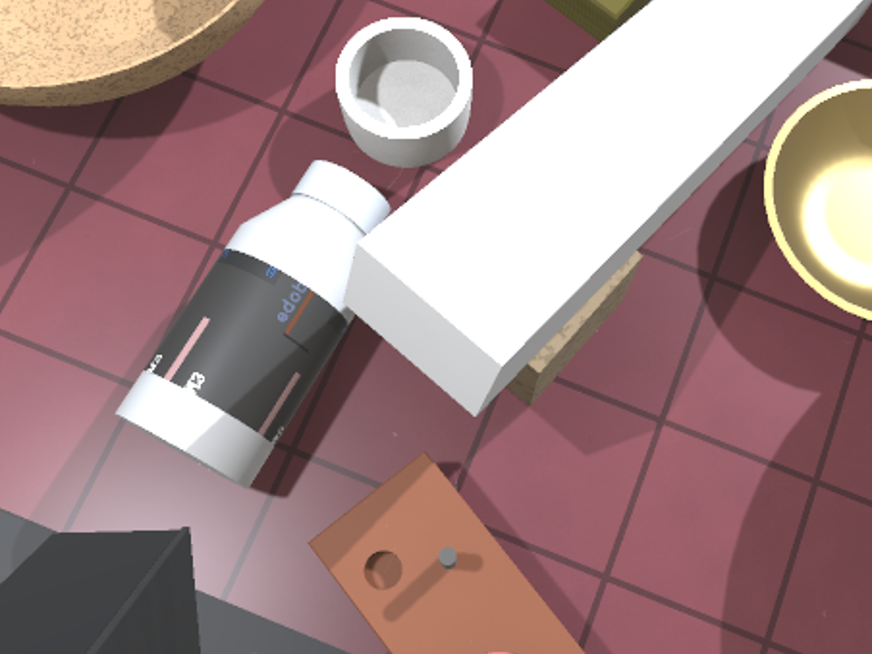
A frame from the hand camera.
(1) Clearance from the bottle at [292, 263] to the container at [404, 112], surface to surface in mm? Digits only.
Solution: 20
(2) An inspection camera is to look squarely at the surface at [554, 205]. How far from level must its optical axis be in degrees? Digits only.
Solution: 72
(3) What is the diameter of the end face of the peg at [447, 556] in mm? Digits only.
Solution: 5
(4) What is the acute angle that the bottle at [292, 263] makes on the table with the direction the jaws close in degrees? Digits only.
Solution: 61
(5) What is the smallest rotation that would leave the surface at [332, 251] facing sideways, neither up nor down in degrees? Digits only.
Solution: 49
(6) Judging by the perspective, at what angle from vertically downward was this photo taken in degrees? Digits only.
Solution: 16
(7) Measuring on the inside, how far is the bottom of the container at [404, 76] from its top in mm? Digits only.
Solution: 21
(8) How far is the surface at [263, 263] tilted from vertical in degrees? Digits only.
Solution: 80
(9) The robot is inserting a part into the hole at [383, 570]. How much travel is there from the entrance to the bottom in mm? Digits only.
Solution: 6
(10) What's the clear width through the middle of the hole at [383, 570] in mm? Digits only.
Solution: 11
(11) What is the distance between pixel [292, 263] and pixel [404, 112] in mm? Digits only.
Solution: 88
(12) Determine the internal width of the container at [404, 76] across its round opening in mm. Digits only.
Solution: 38
